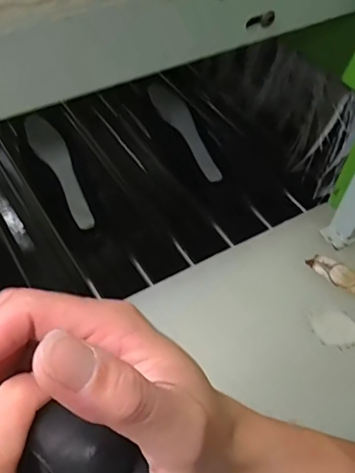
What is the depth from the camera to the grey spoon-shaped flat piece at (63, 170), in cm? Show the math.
Edge pixels: (28, 117), (94, 225)
True size across the line of sight ≈ 17.0 cm
Apparent size = √((94 - 28)² + (225 - 117)²) = 127 px
Focal length ≈ 490 px
Depth = focal length × true size / apparent size = 490 × 17.0 / 127 = 65.6 cm
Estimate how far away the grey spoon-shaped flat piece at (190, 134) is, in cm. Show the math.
Edge pixels: (151, 82), (222, 178)
True size across the line of sight ≈ 17.3 cm
Apparent size = √((222 - 151)² + (178 - 82)²) = 119 px
Depth = focal length × true size / apparent size = 490 × 17.3 / 119 = 71.2 cm
